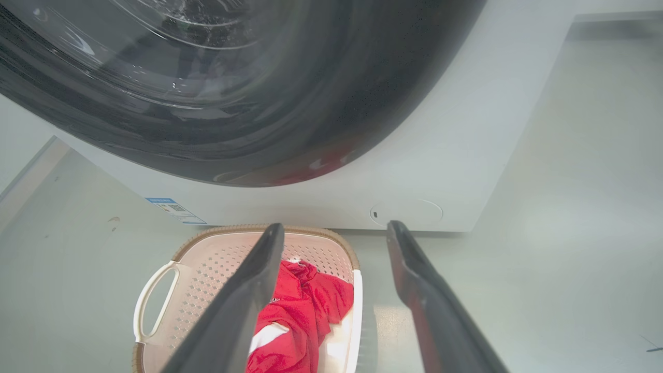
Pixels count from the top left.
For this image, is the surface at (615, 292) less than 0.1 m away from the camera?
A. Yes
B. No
B. No
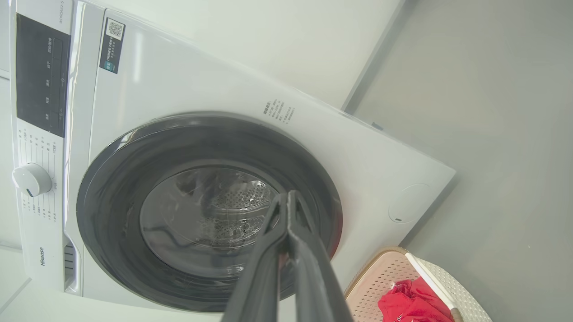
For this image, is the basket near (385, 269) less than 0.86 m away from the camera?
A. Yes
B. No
A. Yes
